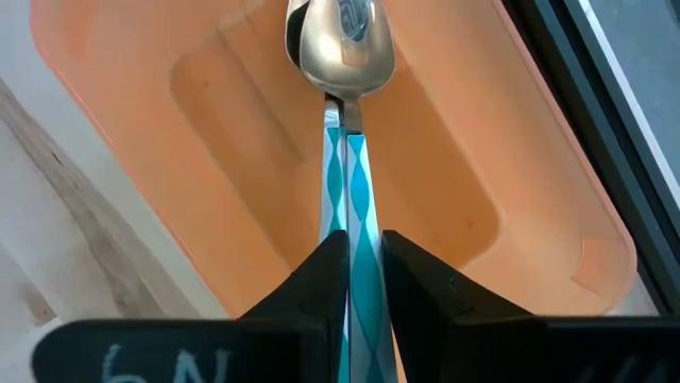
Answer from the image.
### I want to know how far the spoon @ (342, 64) is from the camera. Report lengths in cm.
13.1 centimetres

### I want to know how far the spot at pixel (175, 148) is from the camera. Report lengths in cm.
17.0 centimetres

### I want to know how far the spot at pixel (270, 181) is from the camera. Report lengths in cm.
17.5 centimetres

### I want to know how far the spot at pixel (242, 102) is from the camera. Report lengths in cm.
17.1 centimetres

### I want to know how far the spot at pixel (169, 252) is from the camera. Report lengths in cm.
17.3 centimetres

